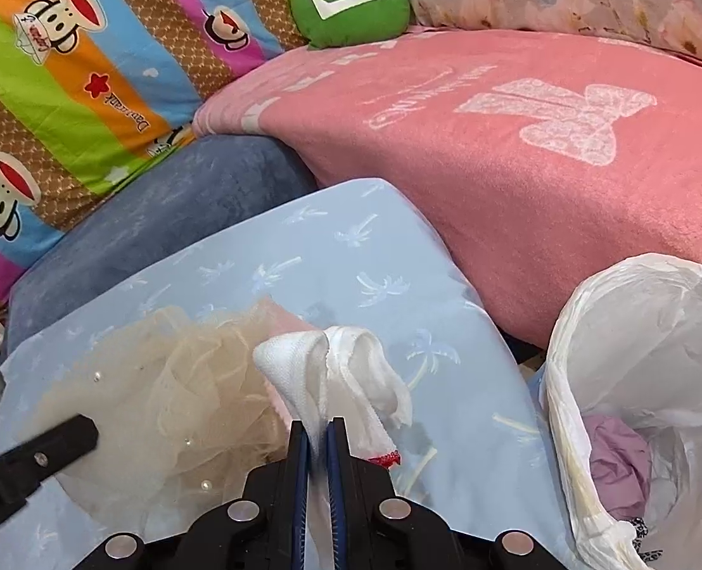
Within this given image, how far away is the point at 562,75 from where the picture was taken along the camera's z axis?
480 mm

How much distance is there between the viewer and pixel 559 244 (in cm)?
34.1

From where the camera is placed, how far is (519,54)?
59.6 centimetres

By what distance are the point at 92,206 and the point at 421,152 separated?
2.799 feet

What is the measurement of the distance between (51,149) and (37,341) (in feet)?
1.696

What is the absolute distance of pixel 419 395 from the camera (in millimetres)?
246

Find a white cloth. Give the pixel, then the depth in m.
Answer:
[335,371], 0.132 m

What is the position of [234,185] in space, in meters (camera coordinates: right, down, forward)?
(-0.219, -0.196, 0.716)

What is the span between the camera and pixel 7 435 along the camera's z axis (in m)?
0.350

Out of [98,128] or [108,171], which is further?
[108,171]

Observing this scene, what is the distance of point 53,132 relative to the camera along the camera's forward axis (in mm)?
683

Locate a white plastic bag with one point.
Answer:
[690,422]

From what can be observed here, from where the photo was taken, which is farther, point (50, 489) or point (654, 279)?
point (50, 489)

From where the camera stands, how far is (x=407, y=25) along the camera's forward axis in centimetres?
100.3

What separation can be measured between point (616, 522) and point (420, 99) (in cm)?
52.9

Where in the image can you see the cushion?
(379, 295)

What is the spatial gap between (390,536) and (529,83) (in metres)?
0.597

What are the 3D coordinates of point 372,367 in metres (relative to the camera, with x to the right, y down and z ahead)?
(0.008, 0.030, 0.143)

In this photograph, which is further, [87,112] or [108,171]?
[108,171]

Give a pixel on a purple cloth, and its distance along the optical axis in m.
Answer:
(617, 466), 0.290 m

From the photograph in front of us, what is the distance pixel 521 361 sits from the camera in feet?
1.512
